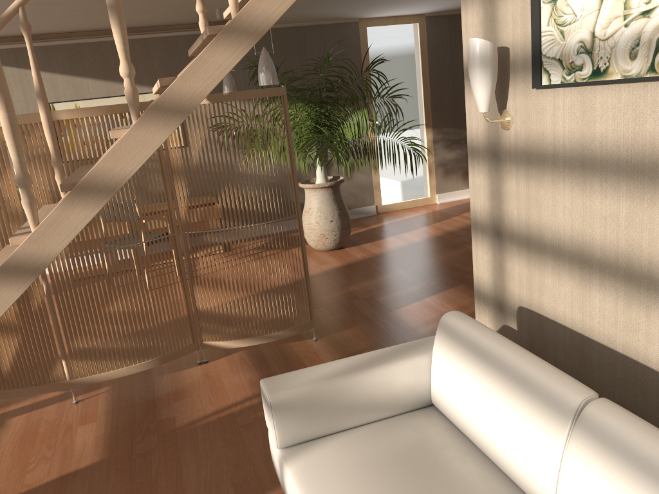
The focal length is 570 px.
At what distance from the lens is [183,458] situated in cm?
267

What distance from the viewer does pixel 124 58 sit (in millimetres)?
2042

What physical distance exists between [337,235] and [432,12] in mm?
3263

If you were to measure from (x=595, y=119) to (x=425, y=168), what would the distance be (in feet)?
19.0

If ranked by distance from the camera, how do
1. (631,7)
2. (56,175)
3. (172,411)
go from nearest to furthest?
1. (631,7)
2. (56,175)
3. (172,411)

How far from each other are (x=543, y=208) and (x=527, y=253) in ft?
0.72

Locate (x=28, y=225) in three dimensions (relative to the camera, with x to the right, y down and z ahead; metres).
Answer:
(-1.23, -0.09, 2.34)

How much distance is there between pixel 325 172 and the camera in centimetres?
587

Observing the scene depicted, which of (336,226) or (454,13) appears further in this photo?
(454,13)

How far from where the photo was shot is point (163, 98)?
6.88 ft

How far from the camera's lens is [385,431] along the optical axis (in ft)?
6.64

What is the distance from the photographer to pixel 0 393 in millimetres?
3246

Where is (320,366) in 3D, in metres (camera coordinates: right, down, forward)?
(-0.03, 0.45, 2.16)

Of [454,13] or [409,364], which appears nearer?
[409,364]

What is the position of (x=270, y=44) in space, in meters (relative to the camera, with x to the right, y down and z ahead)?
(-0.68, -2.33, 6.58)

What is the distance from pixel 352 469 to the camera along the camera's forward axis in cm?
183

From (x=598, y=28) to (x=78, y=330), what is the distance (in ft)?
9.61

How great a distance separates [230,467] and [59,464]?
872mm

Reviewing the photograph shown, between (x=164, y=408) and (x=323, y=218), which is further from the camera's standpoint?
(x=323, y=218)

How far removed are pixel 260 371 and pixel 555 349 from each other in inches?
72.1

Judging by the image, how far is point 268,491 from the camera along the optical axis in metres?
2.39

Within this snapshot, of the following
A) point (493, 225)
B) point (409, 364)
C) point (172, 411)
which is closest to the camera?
point (409, 364)

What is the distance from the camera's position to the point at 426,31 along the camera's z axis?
7143 millimetres
